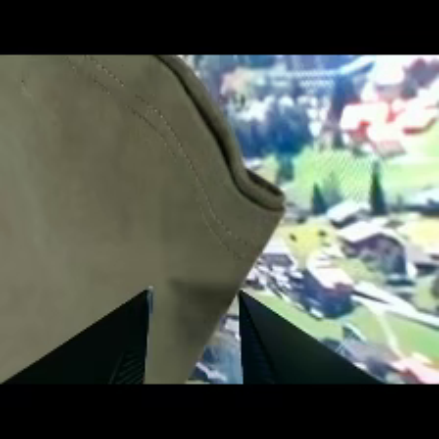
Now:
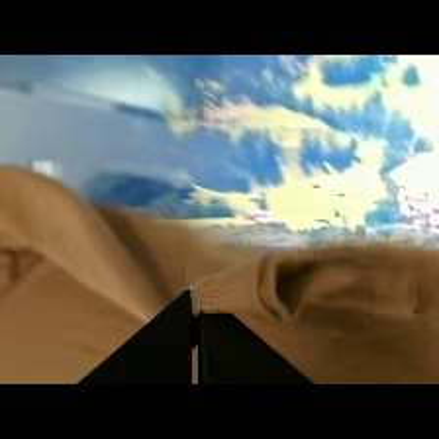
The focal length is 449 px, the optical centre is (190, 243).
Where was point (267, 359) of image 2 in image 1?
on the gripper
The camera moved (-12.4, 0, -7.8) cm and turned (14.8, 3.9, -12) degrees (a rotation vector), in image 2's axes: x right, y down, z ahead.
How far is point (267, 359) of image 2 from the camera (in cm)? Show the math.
In image 1: it moves with the camera, so can't triangulate
Estimated depth ≈ 15.2 cm
